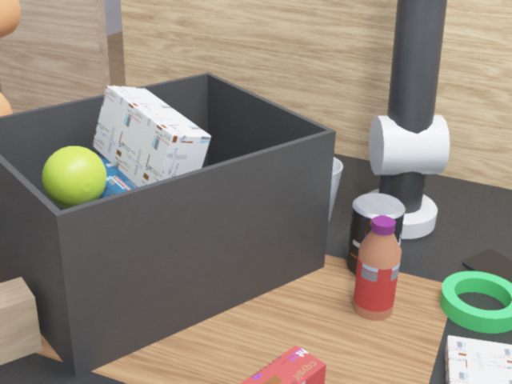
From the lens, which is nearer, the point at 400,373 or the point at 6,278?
the point at 400,373

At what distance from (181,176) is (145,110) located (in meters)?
0.152

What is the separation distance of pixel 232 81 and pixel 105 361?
0.749 metres

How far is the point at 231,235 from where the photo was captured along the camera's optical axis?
90.7cm

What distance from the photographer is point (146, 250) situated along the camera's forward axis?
0.827 meters

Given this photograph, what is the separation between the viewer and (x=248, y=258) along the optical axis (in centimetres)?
94.4

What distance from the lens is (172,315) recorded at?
2.938ft

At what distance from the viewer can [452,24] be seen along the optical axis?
48.19 inches

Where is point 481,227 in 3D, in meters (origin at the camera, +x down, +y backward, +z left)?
(0.059, -1.176, -0.374)

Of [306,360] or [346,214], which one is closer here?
[306,360]

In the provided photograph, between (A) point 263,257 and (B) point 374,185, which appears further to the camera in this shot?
(B) point 374,185

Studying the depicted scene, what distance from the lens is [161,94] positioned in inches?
43.72

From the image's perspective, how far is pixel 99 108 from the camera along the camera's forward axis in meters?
1.051

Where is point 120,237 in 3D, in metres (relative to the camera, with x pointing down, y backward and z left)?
(0.051, -0.795, 0.152)

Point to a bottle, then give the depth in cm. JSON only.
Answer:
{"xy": [377, 271], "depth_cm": 91.1}

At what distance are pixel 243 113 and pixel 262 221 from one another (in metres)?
0.235

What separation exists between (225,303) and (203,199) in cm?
17.2

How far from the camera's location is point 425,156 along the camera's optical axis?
108.0cm
